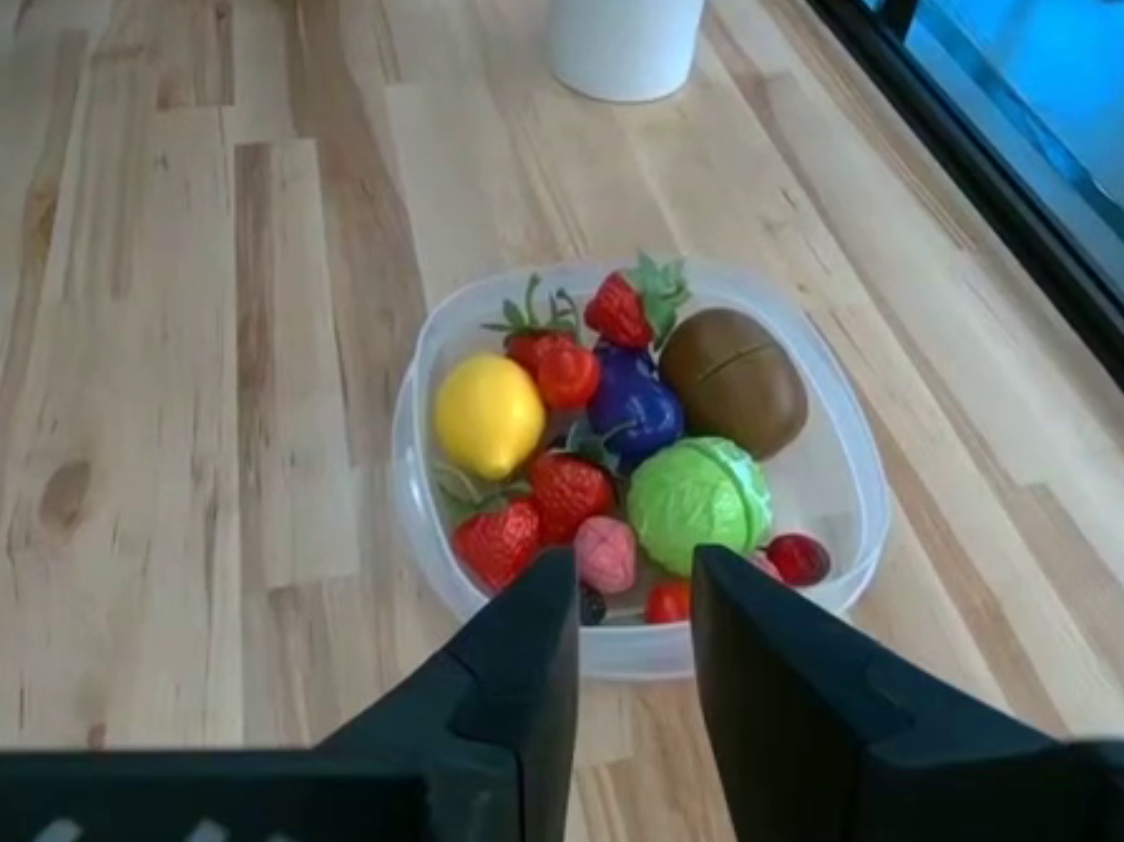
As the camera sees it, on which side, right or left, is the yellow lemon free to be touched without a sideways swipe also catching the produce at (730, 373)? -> Left.
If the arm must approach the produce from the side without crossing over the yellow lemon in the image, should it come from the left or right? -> Right.
